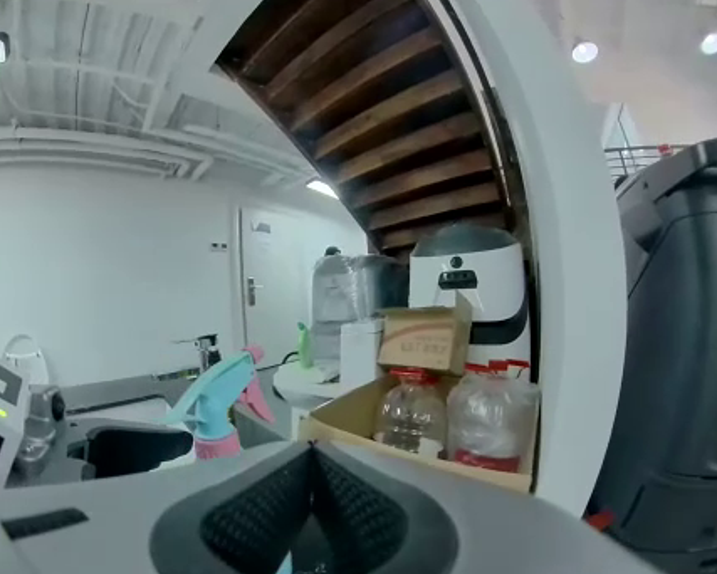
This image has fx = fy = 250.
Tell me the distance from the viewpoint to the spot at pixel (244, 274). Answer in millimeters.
2768 millimeters.
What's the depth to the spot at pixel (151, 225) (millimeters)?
1974 millimeters.
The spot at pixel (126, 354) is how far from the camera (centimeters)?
165.0 centimeters.
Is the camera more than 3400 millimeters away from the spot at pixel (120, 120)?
No.
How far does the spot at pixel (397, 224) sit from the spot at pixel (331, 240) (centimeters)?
188.8 centimeters.
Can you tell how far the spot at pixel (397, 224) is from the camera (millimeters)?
2315 millimeters.
